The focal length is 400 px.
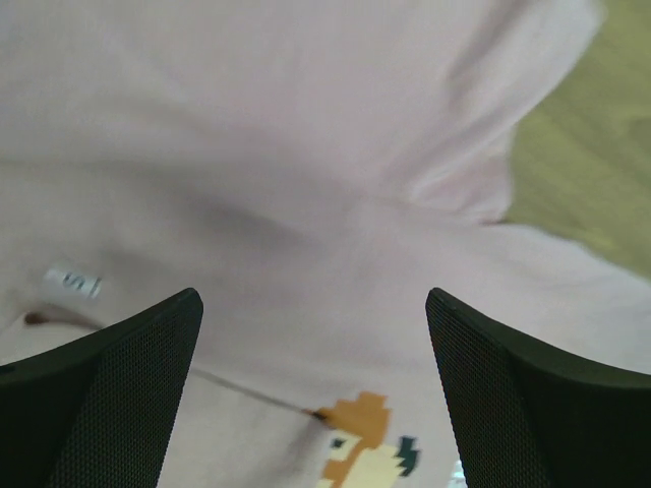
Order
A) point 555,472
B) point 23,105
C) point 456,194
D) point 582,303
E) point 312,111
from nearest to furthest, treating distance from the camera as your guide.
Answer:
point 555,472 < point 23,105 < point 312,111 < point 456,194 < point 582,303

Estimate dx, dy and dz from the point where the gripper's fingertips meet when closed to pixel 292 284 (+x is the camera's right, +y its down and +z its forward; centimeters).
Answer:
(-1.1, -0.1, 5.0)

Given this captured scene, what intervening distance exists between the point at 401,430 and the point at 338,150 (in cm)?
17.3

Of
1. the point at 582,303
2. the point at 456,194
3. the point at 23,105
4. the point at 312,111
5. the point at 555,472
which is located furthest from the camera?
the point at 582,303

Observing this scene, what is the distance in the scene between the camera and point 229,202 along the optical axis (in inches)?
7.10

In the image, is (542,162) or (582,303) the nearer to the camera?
(542,162)

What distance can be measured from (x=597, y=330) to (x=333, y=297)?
212 mm

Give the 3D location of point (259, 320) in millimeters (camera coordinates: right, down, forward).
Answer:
(-34, 36, 198)

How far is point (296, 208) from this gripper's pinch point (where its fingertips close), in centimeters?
5.8

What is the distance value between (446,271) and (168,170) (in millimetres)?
156

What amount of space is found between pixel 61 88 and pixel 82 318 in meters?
0.094

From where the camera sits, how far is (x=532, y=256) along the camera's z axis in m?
0.249

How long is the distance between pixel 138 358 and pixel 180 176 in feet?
0.303

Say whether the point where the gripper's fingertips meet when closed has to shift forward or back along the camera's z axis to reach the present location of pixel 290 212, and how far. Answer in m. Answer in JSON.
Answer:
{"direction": "forward", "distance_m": 0.042}

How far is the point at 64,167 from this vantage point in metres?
0.156

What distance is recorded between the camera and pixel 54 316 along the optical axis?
16.7cm

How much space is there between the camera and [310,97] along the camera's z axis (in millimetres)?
182

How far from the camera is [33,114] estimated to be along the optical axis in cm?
14.9

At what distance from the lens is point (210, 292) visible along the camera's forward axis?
0.187 meters

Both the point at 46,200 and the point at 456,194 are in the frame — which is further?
the point at 456,194

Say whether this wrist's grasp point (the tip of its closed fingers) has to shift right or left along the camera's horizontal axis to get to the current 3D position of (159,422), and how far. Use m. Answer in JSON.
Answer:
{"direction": "left", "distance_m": 0.042}

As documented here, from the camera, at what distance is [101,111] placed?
156 millimetres

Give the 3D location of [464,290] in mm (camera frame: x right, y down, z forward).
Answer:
(81, 25, 237)

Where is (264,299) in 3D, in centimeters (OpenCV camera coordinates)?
(-3.1, 2.5, 19.6)

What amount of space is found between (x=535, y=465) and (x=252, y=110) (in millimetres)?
160

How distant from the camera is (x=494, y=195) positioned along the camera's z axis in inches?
9.01
